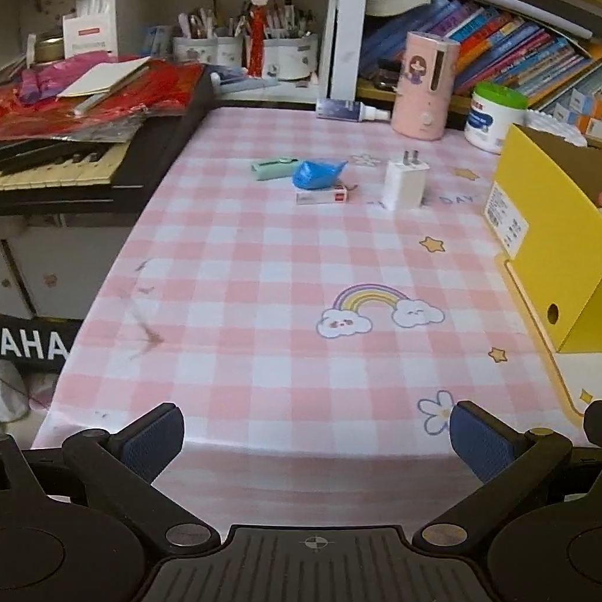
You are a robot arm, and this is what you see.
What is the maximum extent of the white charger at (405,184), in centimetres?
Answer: About 6.5 centimetres.
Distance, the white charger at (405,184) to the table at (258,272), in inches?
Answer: Best guess: 7.5 inches.
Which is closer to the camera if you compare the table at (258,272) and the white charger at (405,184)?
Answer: It looks like the table is nearer.
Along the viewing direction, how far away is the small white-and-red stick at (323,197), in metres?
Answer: 0.461 metres, roughly.
